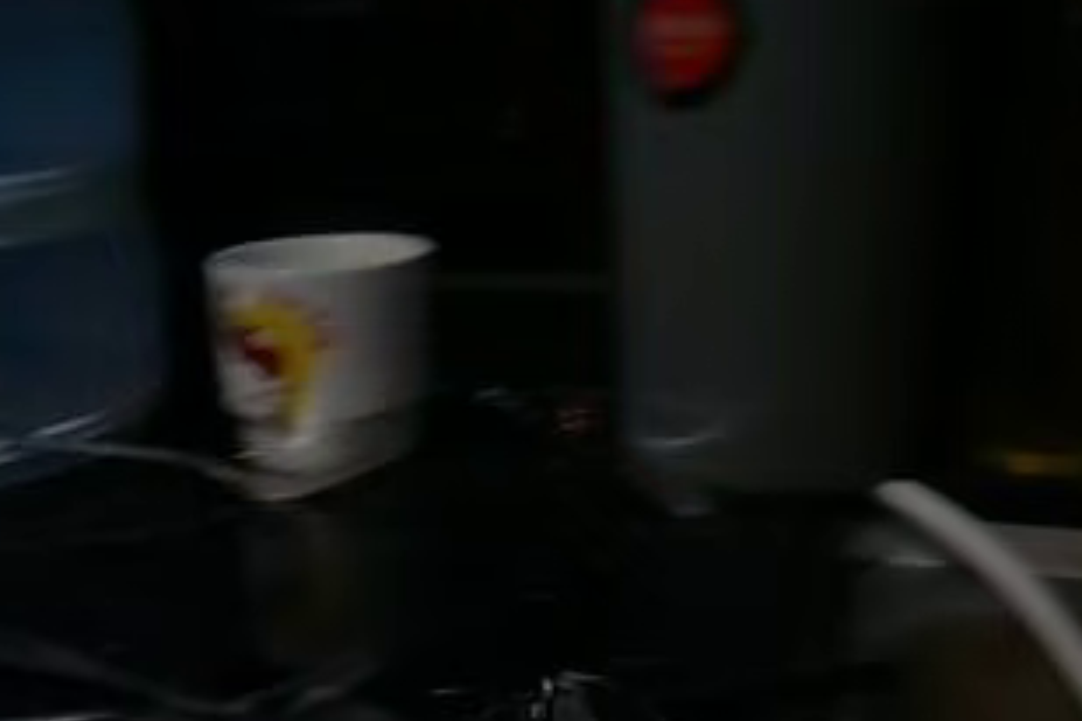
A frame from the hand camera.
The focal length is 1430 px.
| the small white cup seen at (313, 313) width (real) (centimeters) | 8 |
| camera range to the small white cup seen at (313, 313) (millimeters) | 523 |
